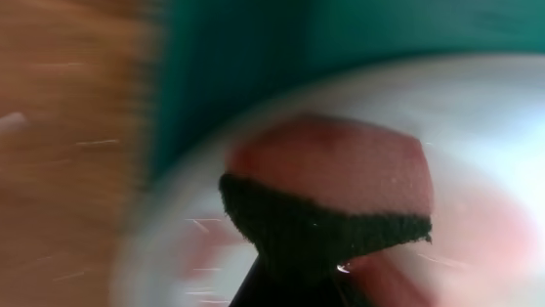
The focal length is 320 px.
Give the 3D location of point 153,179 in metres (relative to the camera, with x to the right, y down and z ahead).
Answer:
(-0.036, 0.008, 0.100)

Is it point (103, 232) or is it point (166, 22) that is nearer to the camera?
point (166, 22)

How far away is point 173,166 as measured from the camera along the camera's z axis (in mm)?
96

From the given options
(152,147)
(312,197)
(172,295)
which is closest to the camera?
(312,197)

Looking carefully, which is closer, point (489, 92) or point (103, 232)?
point (489, 92)

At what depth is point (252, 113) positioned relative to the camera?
8.6 centimetres

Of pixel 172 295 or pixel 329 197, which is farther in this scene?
pixel 172 295

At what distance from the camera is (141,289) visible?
12.0 centimetres

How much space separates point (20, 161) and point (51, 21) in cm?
4.7

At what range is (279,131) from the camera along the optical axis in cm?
8.5

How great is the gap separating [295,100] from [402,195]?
37 millimetres

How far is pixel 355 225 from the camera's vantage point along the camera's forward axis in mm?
72

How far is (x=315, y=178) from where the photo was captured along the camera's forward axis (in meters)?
0.077

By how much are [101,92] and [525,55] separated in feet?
0.355

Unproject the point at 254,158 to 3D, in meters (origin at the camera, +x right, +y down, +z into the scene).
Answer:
(-0.005, 0.001, 0.084)

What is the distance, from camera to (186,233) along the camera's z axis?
0.342 ft

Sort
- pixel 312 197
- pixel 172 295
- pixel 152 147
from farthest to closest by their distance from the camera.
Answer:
pixel 172 295
pixel 152 147
pixel 312 197

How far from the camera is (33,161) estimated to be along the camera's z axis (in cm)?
10.2

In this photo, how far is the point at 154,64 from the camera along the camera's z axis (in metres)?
0.085

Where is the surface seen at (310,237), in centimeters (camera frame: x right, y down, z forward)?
(0.8, 1.8, 7.0)

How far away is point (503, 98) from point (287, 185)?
0.057 m

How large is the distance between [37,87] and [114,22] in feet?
0.101

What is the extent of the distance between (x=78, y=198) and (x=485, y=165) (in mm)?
124
